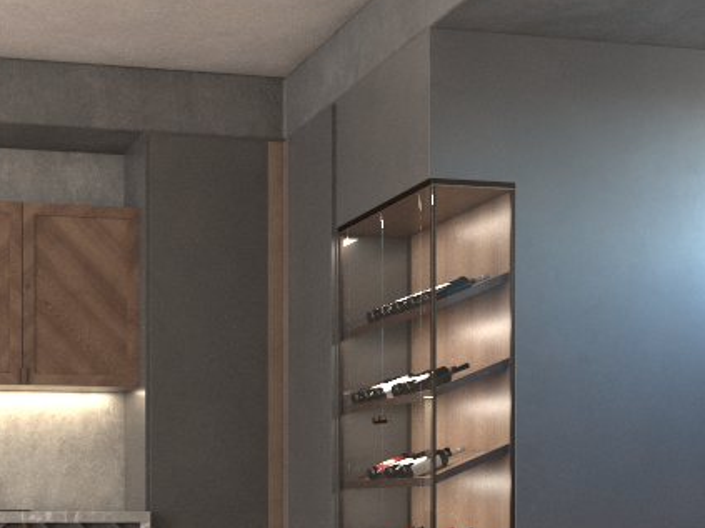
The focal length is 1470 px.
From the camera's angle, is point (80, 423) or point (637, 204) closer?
point (637, 204)

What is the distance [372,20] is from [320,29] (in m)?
0.44

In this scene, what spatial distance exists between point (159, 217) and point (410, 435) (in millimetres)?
1961

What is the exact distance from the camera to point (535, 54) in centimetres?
591

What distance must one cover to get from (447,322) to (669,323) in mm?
927

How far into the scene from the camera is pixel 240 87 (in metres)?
7.31

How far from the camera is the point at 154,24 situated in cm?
655

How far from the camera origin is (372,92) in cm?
628

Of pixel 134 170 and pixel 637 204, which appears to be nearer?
pixel 637 204

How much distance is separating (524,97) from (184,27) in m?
1.61

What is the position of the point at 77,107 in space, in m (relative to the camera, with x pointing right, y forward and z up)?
(-1.29, 7.01, 0.73)

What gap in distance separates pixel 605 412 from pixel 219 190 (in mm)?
2310

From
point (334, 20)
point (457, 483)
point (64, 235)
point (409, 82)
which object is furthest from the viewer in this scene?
point (64, 235)

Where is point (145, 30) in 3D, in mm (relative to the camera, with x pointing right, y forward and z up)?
(-909, 6635, 1010)

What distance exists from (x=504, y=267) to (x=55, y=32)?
2.31 meters

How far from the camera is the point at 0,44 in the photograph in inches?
265

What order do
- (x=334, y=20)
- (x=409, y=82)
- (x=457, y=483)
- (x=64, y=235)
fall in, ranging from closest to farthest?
1. (x=457, y=483)
2. (x=409, y=82)
3. (x=334, y=20)
4. (x=64, y=235)

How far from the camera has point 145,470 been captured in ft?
22.5

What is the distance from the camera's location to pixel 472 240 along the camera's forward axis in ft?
18.7

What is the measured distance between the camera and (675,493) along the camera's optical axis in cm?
584

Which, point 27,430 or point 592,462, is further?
point 27,430

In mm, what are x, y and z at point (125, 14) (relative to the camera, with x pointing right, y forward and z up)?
(-963, 6414, 1047)

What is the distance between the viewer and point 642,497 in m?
5.79
